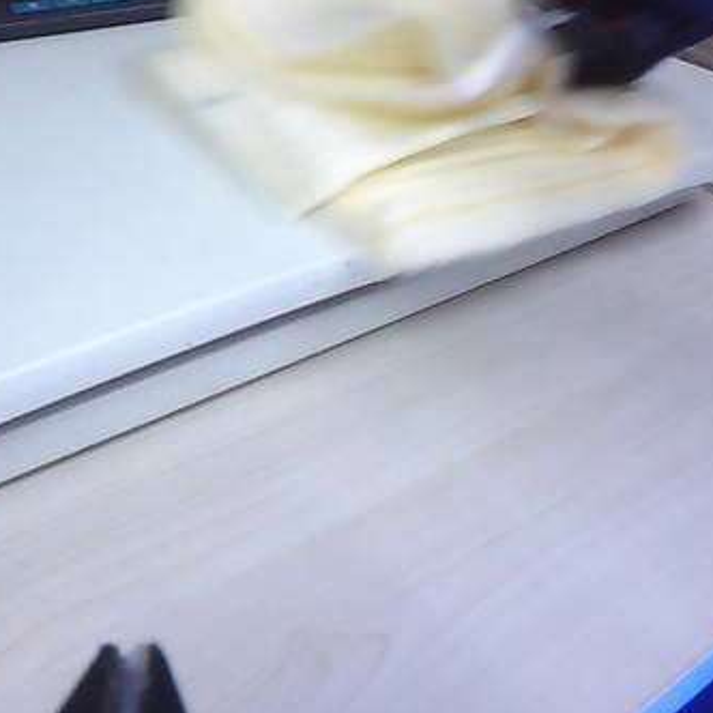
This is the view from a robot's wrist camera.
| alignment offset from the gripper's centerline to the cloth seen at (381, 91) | 7 centimeters to the right / 4 centimeters down |
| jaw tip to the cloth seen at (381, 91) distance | 32 centimeters |
